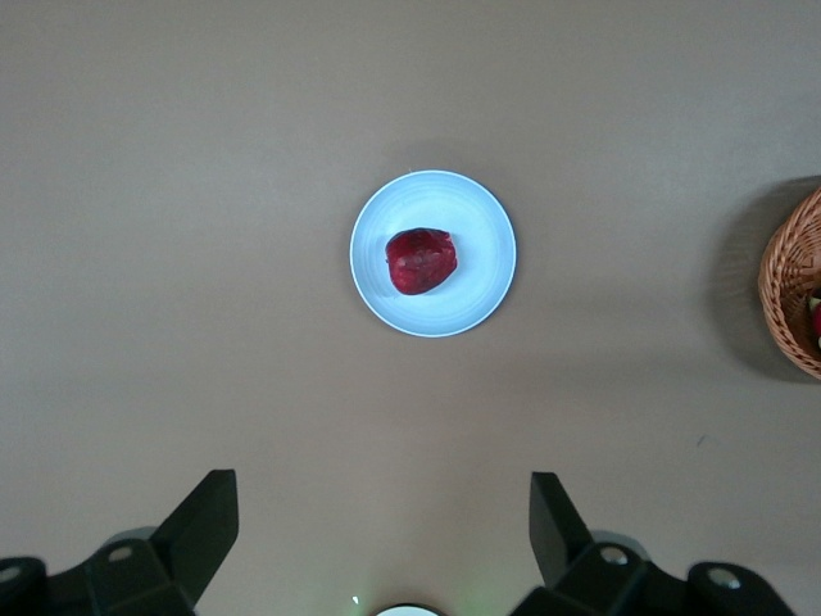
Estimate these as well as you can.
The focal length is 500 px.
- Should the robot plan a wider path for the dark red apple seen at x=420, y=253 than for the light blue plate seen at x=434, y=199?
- no
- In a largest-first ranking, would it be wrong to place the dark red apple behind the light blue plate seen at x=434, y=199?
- no
